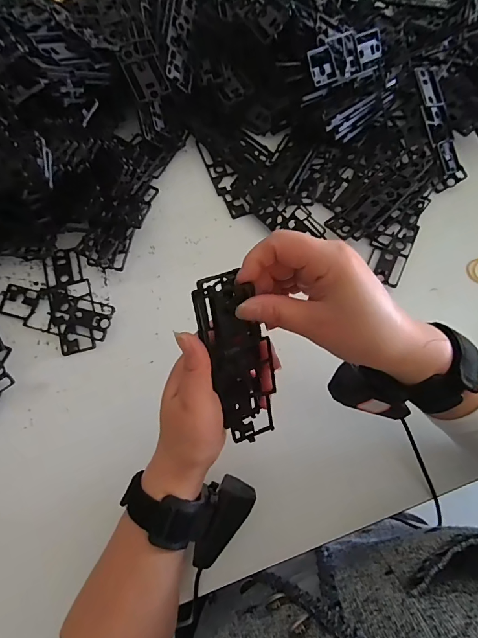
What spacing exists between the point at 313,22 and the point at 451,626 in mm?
566

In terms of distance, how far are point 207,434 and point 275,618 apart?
0.164 metres

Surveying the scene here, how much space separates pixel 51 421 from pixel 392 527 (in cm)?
40.5

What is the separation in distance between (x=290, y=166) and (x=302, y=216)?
0.237 feet

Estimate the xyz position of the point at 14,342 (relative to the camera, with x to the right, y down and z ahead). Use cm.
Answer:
(-23.2, 2.6, 38.2)

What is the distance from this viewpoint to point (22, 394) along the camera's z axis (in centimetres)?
35.9

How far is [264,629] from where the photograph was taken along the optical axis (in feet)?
0.842

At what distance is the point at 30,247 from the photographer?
0.406 m

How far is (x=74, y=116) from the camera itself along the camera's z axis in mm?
385

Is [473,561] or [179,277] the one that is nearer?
[473,561]

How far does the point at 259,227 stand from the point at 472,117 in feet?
0.936

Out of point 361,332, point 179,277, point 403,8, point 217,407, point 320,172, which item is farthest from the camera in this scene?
point 403,8

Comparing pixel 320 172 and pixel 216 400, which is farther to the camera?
pixel 320 172

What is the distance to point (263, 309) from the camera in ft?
0.766

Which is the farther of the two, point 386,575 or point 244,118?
point 244,118

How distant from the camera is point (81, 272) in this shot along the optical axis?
413mm

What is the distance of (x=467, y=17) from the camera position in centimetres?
52.1

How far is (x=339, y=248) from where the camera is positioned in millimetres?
220

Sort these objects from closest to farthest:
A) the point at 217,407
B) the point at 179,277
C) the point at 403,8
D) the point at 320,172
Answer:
the point at 217,407, the point at 179,277, the point at 320,172, the point at 403,8

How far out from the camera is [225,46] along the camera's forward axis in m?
0.468

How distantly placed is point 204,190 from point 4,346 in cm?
28.0

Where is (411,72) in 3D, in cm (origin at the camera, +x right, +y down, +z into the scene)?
(19.7, -27.8, 45.3)

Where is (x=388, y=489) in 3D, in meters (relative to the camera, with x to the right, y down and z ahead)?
(0.154, 0.177, 0.371)
